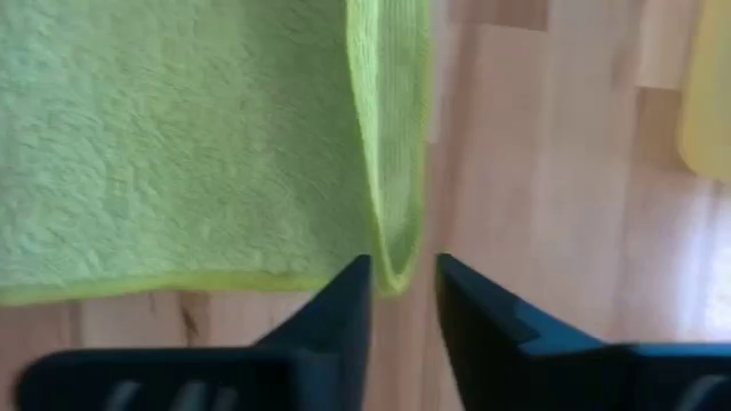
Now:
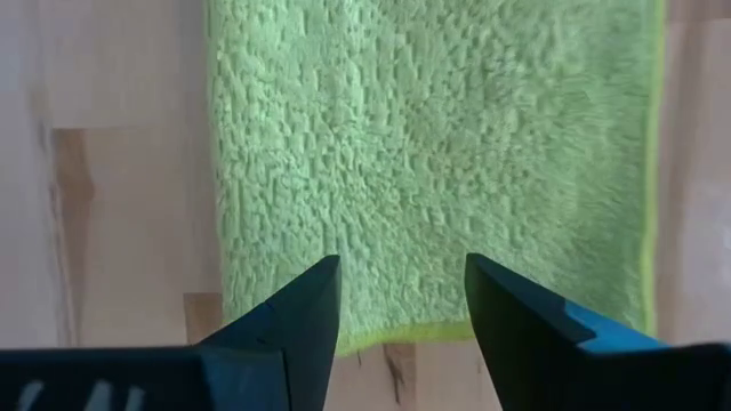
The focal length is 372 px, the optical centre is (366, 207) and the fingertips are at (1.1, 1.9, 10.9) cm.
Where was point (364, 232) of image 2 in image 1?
[153, 176]
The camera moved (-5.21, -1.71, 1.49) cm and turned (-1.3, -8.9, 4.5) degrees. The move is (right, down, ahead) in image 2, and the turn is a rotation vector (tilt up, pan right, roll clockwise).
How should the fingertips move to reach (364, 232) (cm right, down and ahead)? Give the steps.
Same point in image 1: (153, 176)
Lens distortion: small
With the camera's turn undone = (153, 176) rotated by (1.3, 8.9, -4.5) degrees = (222, 183)
Disparity in x = 222 - 364 = -142 px
Pixels from centre = 222 - 366 = -144 px
Depth = (focal length * move right - pixels from centre * move ahead) / disparity = (372 * (-5.21) - (-144) * 1.49) / (-142) = (-1938.12 - (-214.56)) / (-142) = -1723.56 / (-142) = 12.1 cm
Right of the camera = (x - centre x) * depth / focal length = (364 - 366) * 12.1 / 372 = -0.1 cm
Down from the camera = (y - centre y) * depth / focal length = (232 - 207) * 12.1 / 372 = 0.8 cm
From the fingertips = (right, down, depth) - fingertips = (-0.1, 0.8, 12.1) - (1.1, 1.9, 10.9) = (-1.2, -1.1, 1.2) cm
Would the fingertips close on that exact spot? maybe
